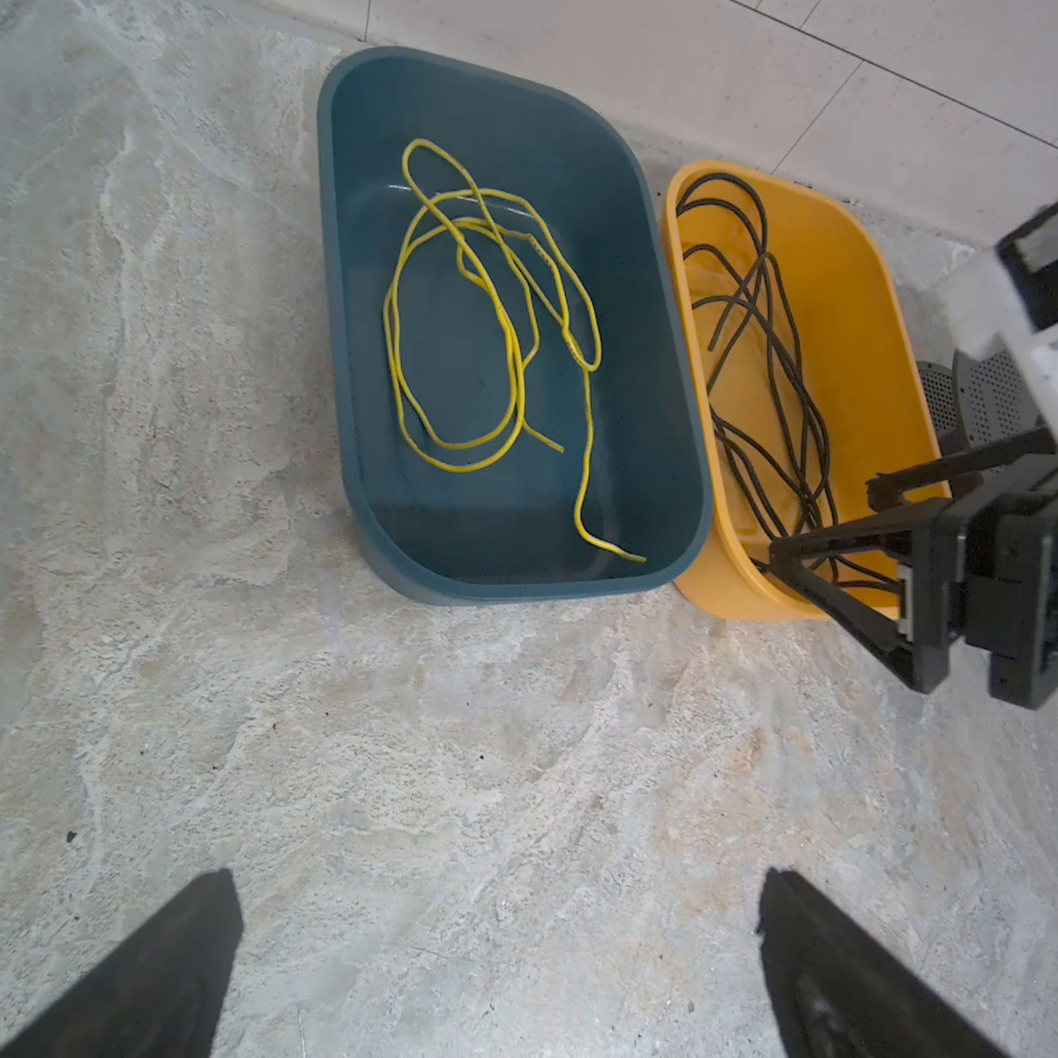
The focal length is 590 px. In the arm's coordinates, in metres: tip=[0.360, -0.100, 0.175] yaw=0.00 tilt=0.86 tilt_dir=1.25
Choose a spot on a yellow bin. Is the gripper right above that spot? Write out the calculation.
Yellow bin: at (873, 274)
Going straight down, the gripper lands at: (350, 833)
Offset right in the picture ≈ 0.293 m
Offset up in the picture ≈ 0.303 m
Picture right, in the arm's axes = (cos(yaw), sin(yaw)) = (cos(0.00), sin(0.00)) = (1.000, 0.000)
Picture up, in the arm's axes = (-sin(yaw), cos(yaw)) = (0.000, 1.000)
Move = offset right · picture right + offset up · picture up = 0.293 · (1.000, 0.000) + 0.303 · (0.000, 1.000) = (0.293, 0.303) m
Target = tip + move = (0.360, -0.100) + (0.293, 0.303) = (0.653, 0.203) m
Length of the move = √(0.293² + 0.303²) = 0.421 m
Lined up (within 0.02 m)? 0.421 ≥ 0.02, so no
